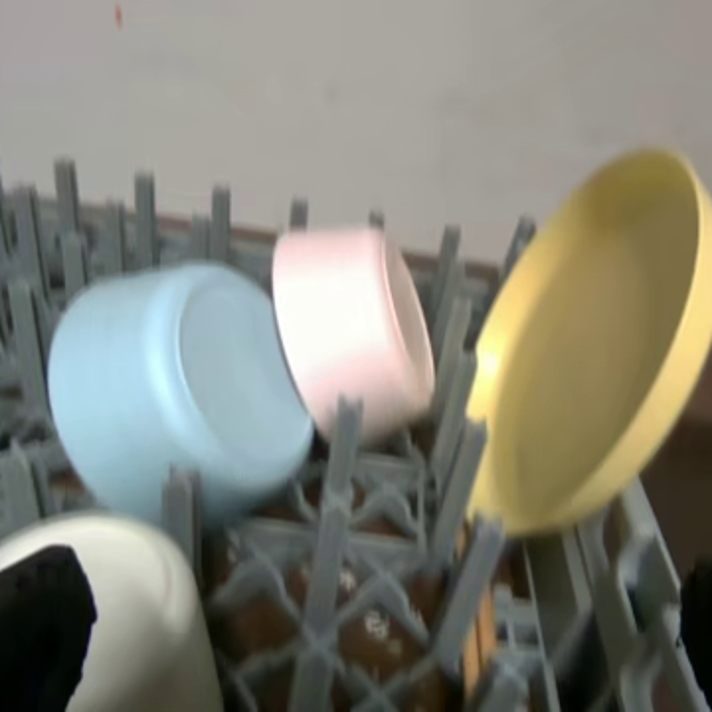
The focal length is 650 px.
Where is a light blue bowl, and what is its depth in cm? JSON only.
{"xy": [173, 394], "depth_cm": 22.6}
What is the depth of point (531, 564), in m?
0.303
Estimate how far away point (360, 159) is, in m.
0.577
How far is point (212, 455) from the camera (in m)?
0.232
